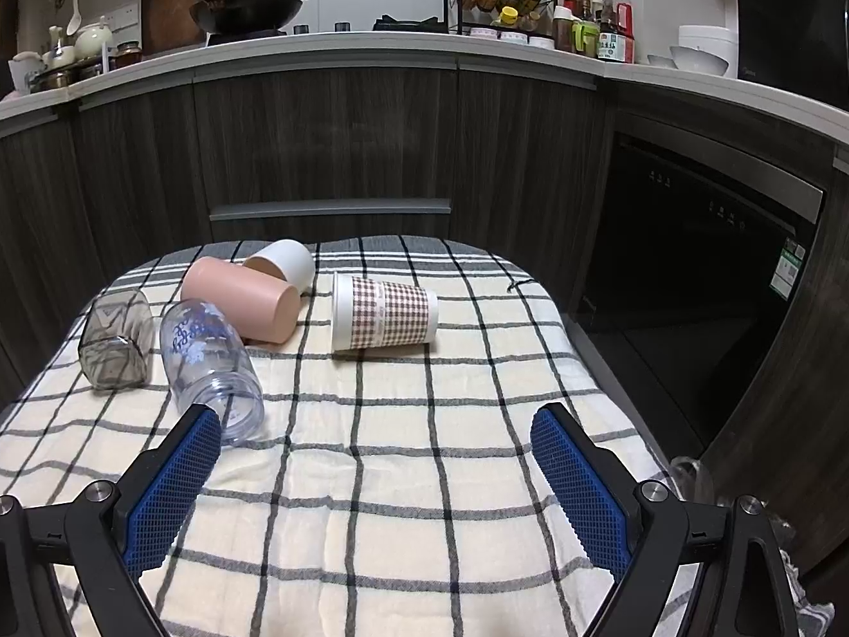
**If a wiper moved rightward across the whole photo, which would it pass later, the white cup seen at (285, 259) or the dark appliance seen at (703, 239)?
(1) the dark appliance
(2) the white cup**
1

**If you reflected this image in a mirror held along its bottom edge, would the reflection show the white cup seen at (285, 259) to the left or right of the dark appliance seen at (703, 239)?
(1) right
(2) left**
2

